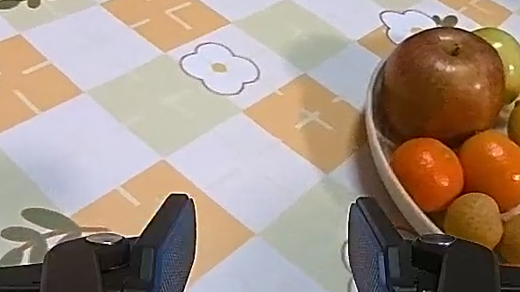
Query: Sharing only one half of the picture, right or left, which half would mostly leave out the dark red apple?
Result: left
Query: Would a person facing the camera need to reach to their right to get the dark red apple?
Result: no
